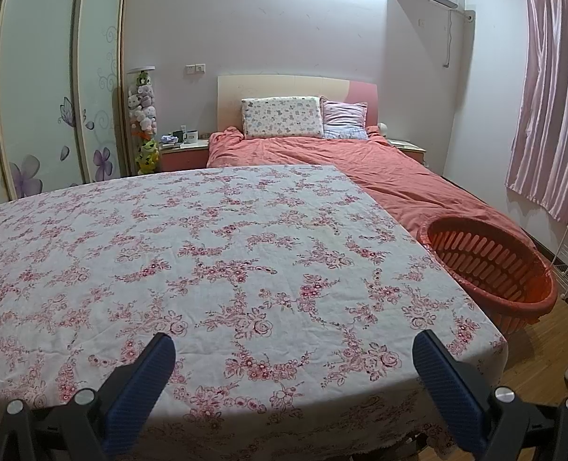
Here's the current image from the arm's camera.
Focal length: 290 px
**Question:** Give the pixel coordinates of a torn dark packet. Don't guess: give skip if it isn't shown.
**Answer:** skip

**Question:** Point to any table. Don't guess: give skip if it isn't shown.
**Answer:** [202, 256]

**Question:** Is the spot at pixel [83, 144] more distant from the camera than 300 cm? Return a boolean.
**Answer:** False

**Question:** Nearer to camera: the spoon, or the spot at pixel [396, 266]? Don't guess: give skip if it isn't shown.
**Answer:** skip

